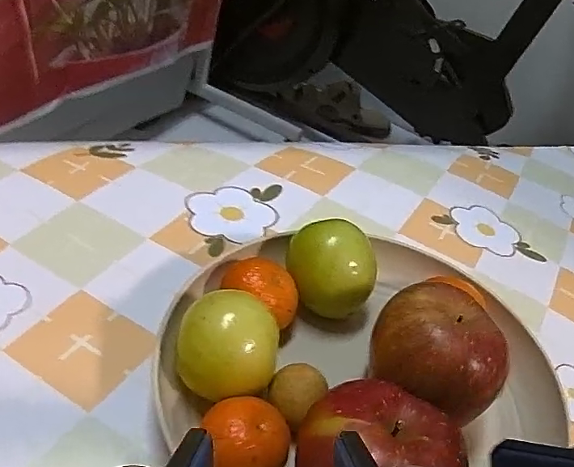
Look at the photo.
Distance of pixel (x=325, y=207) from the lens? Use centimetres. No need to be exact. 40 cm
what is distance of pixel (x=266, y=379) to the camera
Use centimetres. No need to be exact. 24 cm
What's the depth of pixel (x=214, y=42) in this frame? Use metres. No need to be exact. 1.40 m
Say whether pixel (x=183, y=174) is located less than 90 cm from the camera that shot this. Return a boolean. True
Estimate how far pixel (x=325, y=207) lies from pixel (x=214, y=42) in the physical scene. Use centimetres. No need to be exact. 111 cm
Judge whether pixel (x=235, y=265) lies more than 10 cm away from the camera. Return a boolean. True
